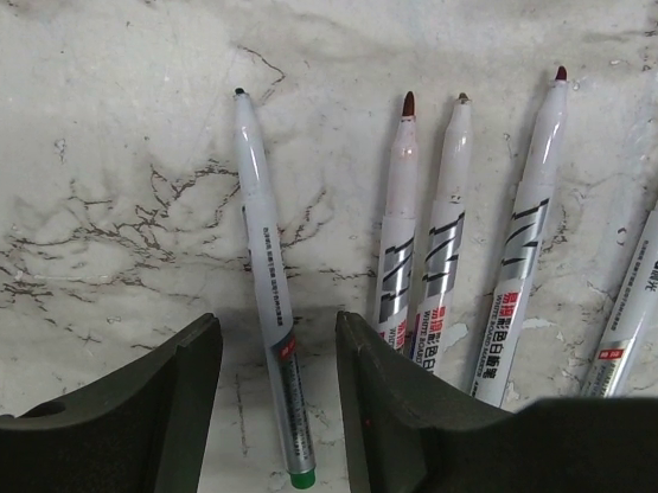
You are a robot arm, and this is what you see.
Q1. From the fingertips, how far forward (along the gripper axis) is the silvery-white pen near [538, 178] in inches?
A1. 1.0

Q2. How much lateral travel brings the tool tip in line with the silvery-white pen near [538, 178] in inches? Use signs: + is left.
A2. -3.1

Q3. sideways move needed to align with the green cap in inches? Positive means left.
A3. -0.3

Q4. What depth does the camera see the green cap at in inches?
A4. 6.3

